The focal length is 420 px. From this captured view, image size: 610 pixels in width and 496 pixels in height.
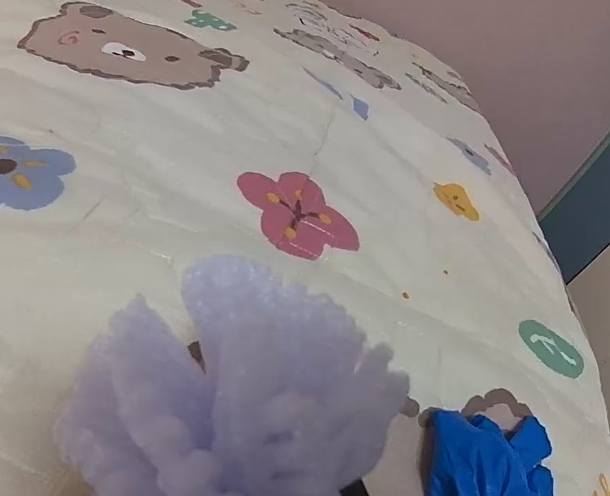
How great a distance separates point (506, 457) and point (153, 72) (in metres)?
0.372

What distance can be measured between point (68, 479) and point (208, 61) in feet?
1.304

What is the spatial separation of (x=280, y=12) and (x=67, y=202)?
32.13 inches

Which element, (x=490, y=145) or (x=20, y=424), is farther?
(x=490, y=145)

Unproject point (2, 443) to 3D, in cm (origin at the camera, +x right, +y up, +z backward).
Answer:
(-9.7, -6.0, -9.9)

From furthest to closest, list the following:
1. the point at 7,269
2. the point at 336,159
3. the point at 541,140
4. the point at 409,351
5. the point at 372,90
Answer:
the point at 541,140 → the point at 372,90 → the point at 336,159 → the point at 409,351 → the point at 7,269

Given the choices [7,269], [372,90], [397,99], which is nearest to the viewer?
[7,269]

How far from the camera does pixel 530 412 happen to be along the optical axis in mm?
212

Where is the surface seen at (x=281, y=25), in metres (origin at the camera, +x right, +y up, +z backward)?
(-0.026, 0.410, -0.695)

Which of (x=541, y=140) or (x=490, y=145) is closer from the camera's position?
(x=490, y=145)

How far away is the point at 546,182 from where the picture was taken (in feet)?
4.964

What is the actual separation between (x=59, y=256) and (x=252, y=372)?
12.9cm

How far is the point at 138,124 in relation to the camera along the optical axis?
0.858 feet

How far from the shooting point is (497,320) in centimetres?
27.9

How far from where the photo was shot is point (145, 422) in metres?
0.067

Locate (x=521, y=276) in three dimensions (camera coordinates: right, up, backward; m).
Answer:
(0.205, -0.016, -0.360)

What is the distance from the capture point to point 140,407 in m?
0.068

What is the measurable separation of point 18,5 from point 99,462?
53.3cm

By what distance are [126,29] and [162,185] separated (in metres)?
0.296

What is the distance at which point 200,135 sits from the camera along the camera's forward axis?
281mm

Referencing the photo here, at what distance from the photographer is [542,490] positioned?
0.563 ft

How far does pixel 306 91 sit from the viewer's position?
42.1 centimetres

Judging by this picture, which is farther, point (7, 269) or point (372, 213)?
point (372, 213)
